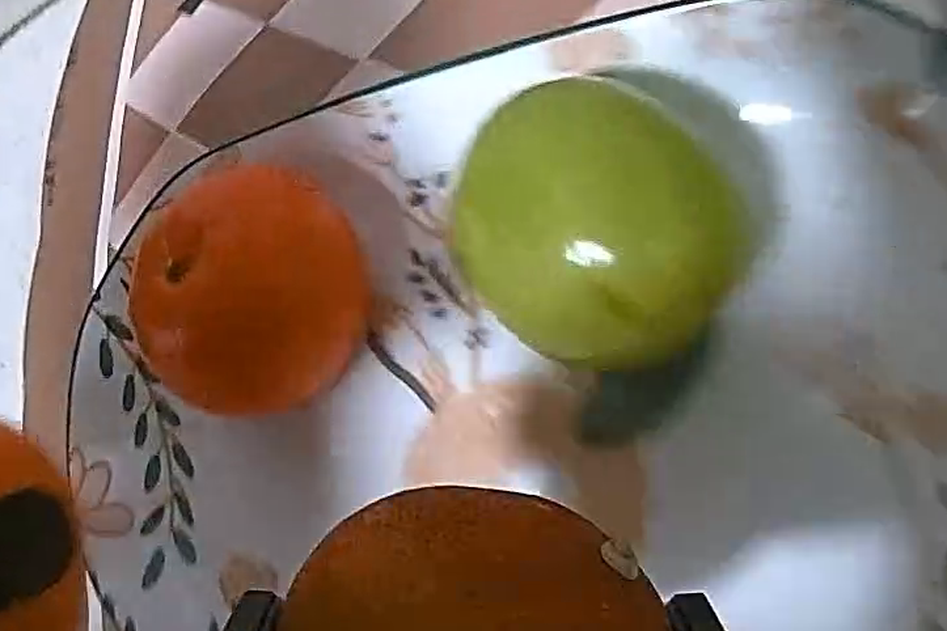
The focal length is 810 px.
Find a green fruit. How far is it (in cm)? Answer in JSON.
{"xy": [604, 236], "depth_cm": 13.1}
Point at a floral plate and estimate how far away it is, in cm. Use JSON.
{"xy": [895, 473], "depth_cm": 14.5}
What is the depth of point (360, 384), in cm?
20.8
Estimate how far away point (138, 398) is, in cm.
23.8
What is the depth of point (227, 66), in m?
0.258
